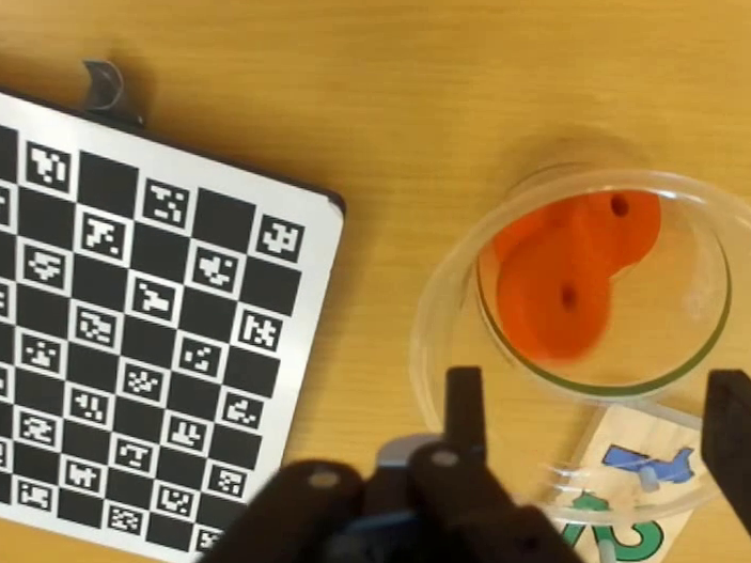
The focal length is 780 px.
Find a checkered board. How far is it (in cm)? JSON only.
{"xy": [50, 281], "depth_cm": 28.7}
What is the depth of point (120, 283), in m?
0.286
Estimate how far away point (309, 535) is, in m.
0.103
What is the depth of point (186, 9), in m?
0.258
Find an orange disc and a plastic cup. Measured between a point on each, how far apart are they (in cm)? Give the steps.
Orange disc: pixel (553, 274), depth ≈ 24.9 cm
Plastic cup: pixel (715, 300), depth ≈ 29.4 cm
Offset in the image plane ≈ 6.7 cm
Depth offset = 29.4 - 24.9 = 4.5 cm
Straight-line distance = sqrt(offset in the image plane^2 + depth offset^2) = sqrt(6.7^2 + 4.5^2) = 8.1 cm
